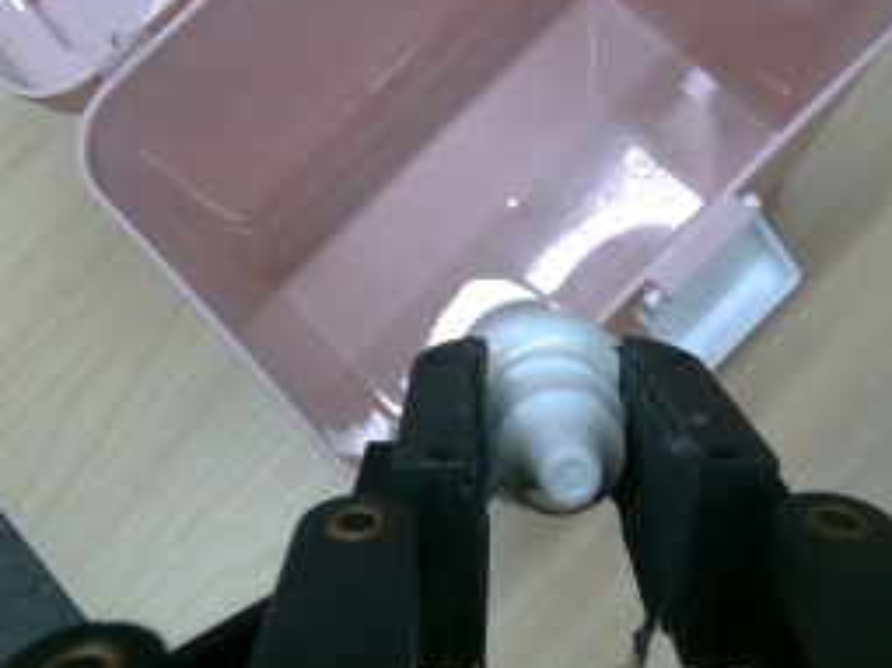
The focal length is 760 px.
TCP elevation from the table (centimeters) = 21
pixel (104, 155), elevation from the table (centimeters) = 12
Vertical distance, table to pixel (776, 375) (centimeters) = 0
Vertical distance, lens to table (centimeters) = 32
